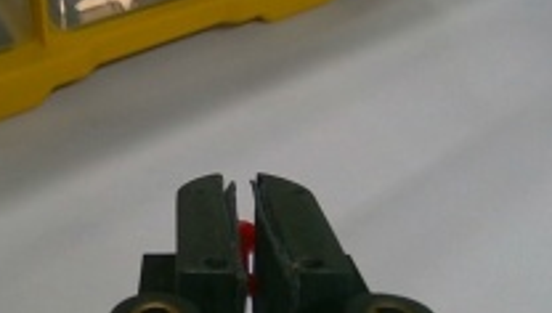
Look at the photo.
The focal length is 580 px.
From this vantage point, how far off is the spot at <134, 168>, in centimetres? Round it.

It's roughly 24 centimetres from the lens.

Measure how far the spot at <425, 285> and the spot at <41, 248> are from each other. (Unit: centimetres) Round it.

It comes to 15 centimetres.

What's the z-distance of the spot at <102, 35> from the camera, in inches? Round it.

I'd estimate 10 inches.

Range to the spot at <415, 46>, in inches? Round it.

It's 14 inches away.

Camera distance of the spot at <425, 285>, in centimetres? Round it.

Close to 24 centimetres.

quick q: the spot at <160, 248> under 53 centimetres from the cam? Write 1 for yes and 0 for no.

1

